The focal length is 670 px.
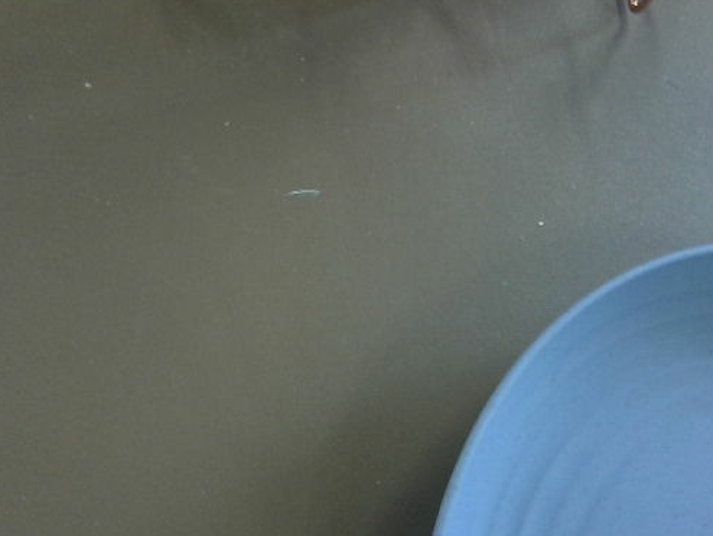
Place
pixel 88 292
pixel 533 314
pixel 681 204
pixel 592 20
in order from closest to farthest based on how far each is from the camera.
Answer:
1. pixel 88 292
2. pixel 533 314
3. pixel 681 204
4. pixel 592 20

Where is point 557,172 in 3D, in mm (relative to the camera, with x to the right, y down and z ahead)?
(67, -32, 224)

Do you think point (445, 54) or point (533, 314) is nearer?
point (533, 314)

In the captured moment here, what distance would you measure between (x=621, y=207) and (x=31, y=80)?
0.19 metres

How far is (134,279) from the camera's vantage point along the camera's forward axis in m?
0.19

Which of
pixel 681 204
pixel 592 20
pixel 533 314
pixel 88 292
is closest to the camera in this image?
pixel 88 292

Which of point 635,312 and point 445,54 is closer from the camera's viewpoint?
point 635,312

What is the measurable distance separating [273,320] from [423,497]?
0.211ft

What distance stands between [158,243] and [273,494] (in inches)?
3.02

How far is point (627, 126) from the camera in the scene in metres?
0.23

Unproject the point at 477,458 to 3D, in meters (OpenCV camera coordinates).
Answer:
(0.029, 0.046, 0.159)

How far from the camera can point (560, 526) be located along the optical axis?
0.595ft

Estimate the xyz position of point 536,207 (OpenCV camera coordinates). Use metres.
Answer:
(0.059, -0.020, 0.218)

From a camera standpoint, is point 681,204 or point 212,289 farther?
point 681,204

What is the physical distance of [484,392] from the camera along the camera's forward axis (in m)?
0.19

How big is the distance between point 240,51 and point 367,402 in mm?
118

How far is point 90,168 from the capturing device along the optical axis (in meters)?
0.20

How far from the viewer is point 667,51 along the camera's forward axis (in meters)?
0.25

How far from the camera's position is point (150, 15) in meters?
0.22

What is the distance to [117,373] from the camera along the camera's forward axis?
7.03 inches

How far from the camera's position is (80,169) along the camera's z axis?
0.643 ft

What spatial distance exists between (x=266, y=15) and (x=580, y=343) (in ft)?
0.47

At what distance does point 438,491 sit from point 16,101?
0.537 ft
